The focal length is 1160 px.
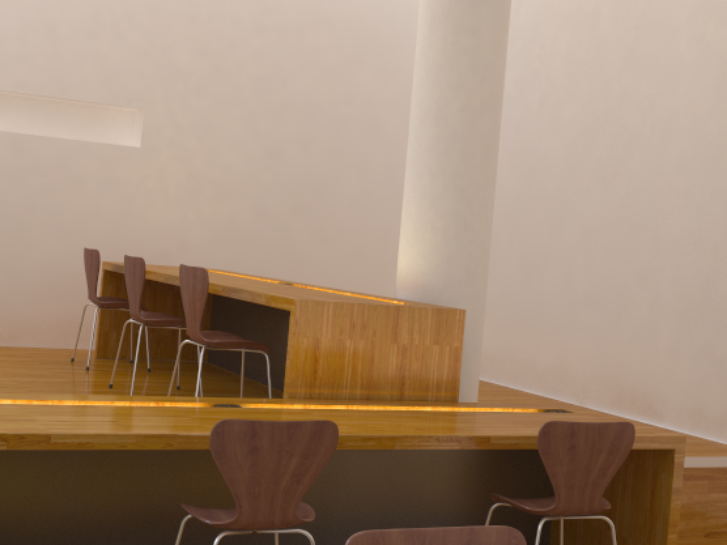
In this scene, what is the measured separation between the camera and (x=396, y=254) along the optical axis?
28.7 ft

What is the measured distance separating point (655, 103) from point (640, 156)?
31 centimetres

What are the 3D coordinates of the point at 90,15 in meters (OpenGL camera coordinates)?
(-1.80, 1.70, -7.66)

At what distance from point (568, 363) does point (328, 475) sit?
9.66 ft

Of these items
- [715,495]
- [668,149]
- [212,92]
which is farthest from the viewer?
[212,92]

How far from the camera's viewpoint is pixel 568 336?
279 inches

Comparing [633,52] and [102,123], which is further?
[102,123]

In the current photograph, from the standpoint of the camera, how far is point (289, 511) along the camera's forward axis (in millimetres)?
3354

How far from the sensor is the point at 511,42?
7.88 meters

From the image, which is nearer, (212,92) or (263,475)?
(263,475)

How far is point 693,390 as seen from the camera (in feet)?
19.9

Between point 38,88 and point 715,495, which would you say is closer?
point 715,495

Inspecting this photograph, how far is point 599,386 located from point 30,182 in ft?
12.6

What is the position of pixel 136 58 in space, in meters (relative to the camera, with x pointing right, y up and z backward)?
(-1.53, 1.45, -7.80)

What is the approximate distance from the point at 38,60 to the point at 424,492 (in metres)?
4.33

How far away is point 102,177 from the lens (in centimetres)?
775

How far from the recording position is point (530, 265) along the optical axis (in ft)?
24.6

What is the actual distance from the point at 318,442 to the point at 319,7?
5.56m

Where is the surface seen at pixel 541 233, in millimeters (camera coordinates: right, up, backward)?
(1144, 252, -7416)

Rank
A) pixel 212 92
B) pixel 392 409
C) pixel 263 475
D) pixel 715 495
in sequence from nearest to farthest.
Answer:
pixel 263 475, pixel 392 409, pixel 715 495, pixel 212 92

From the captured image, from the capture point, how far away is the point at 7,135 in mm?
7466

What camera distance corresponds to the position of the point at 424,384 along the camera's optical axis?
471 cm

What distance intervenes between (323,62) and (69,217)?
2.14 m
